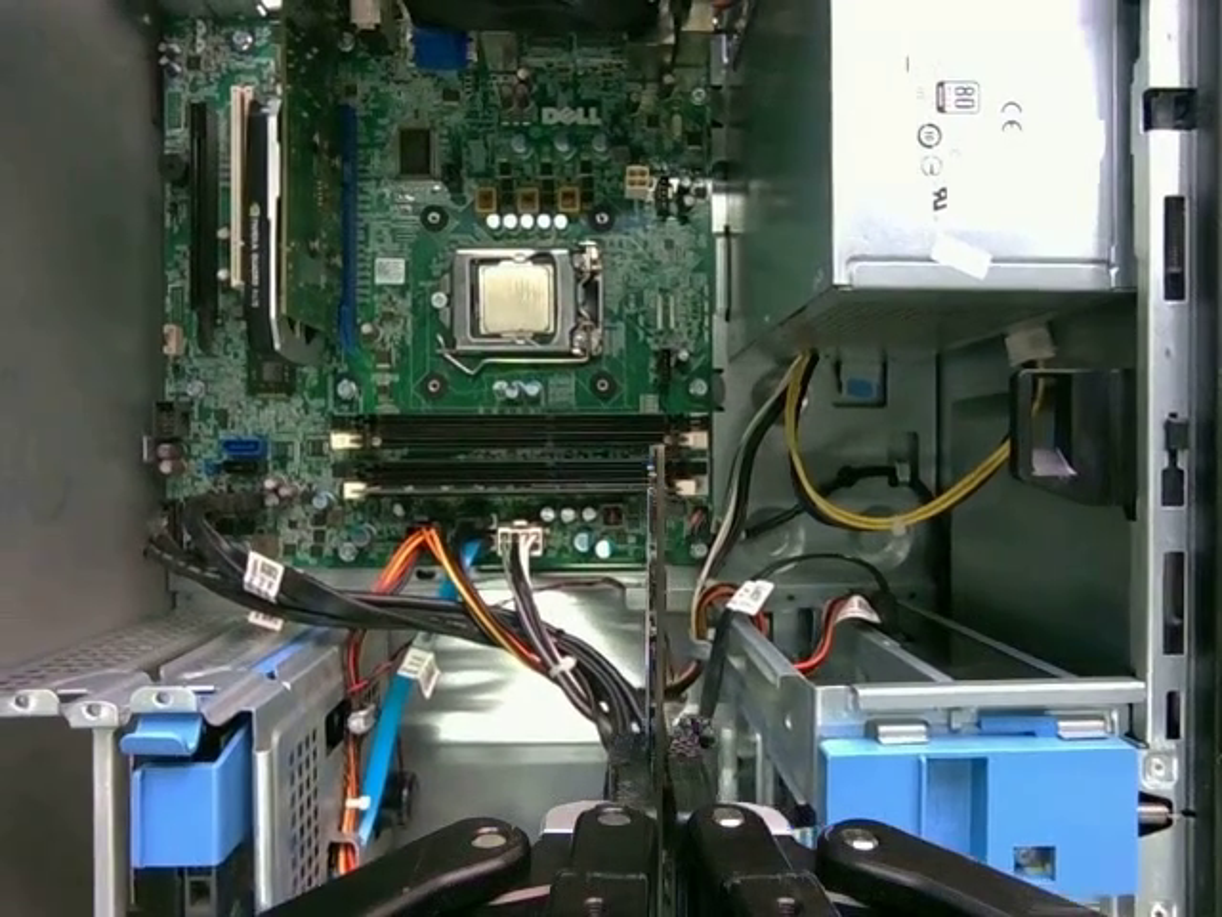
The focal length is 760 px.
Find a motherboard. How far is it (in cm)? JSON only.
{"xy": [440, 234], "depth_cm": 33.7}
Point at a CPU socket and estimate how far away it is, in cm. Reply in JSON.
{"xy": [524, 304], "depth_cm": 33.3}
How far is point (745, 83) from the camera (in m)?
0.308
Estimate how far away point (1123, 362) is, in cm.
21.5
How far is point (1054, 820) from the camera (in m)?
0.191
